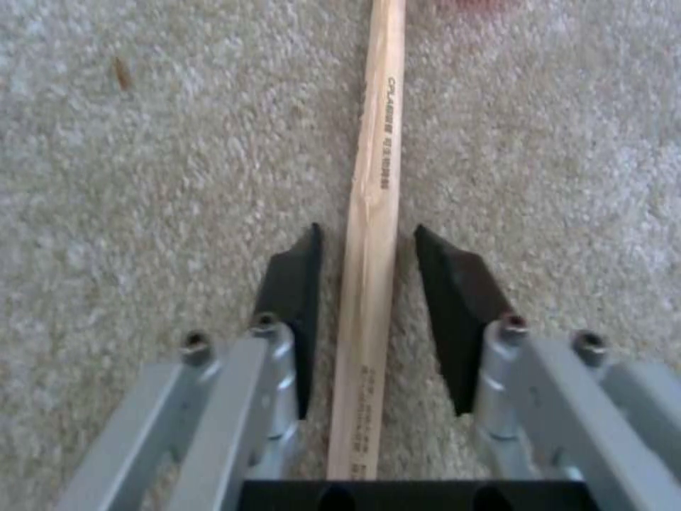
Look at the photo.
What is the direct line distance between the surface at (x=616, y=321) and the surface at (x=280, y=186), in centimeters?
Roughly 14.2 centimeters
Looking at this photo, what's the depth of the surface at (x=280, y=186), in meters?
Roughly 0.137 meters
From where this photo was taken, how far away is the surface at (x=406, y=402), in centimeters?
Roughly 12.3 centimeters
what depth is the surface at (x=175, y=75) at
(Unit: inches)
Roughly 5.6 inches
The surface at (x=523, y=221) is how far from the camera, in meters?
Roughly 0.144 meters
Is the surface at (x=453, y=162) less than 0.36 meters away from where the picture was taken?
Yes
